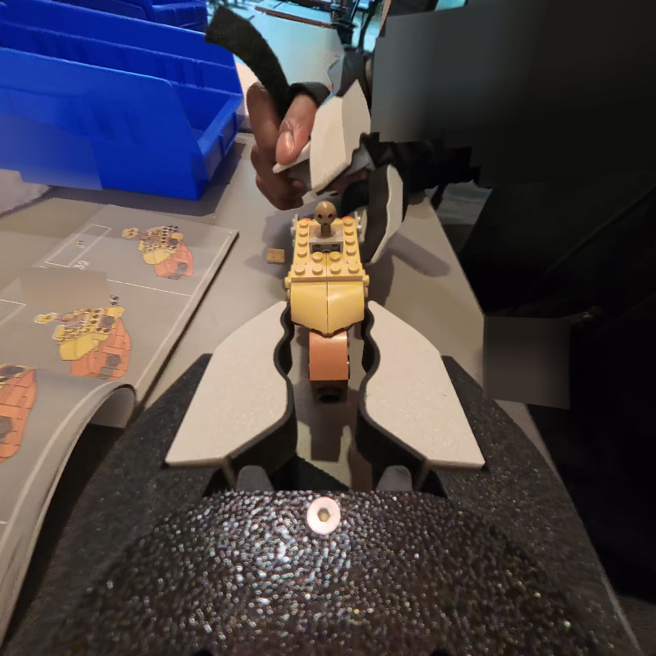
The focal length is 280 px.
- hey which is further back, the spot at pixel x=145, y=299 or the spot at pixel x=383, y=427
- The spot at pixel x=145, y=299.
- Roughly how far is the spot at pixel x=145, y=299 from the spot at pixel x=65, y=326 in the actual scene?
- About 1.9 inches.
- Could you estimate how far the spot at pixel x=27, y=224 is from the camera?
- About 9.4 inches.
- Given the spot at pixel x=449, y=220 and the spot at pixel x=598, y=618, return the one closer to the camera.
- The spot at pixel x=598, y=618.
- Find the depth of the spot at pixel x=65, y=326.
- About 7.2 inches.
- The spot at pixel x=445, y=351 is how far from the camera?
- About 8.8 inches.
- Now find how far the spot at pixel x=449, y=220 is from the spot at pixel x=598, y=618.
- About 86.6 inches.
